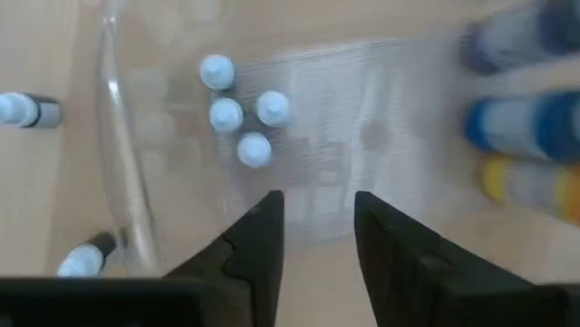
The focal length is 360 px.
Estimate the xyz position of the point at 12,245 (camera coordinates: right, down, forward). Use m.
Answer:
(-0.168, 0.049, 0.210)

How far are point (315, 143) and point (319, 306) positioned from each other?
0.353ft

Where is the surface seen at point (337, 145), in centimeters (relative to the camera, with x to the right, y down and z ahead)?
(3.0, -1.2, 22.5)

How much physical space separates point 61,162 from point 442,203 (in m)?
0.24

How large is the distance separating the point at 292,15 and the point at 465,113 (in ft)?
0.42

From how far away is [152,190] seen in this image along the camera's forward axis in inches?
8.50

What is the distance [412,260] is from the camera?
0.226ft

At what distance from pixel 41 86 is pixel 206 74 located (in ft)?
0.36

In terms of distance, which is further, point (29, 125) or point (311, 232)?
point (311, 232)

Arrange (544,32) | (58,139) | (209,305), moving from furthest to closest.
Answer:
1. (58,139)
2. (544,32)
3. (209,305)

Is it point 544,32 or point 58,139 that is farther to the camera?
point 58,139

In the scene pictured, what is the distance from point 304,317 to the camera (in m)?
0.23

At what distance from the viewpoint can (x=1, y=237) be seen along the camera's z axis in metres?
0.21

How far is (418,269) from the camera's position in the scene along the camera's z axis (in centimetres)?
6.7

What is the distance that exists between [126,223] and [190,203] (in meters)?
0.04

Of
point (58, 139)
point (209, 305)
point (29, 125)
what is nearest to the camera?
point (209, 305)

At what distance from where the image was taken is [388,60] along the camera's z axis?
0.732ft

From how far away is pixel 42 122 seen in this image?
192 mm

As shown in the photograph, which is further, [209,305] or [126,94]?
[126,94]

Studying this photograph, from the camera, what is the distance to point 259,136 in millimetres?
184

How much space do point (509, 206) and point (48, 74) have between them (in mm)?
305

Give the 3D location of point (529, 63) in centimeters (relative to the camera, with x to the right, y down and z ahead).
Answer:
(12.7, -5.3, 18.8)

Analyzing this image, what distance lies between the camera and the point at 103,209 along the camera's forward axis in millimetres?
214
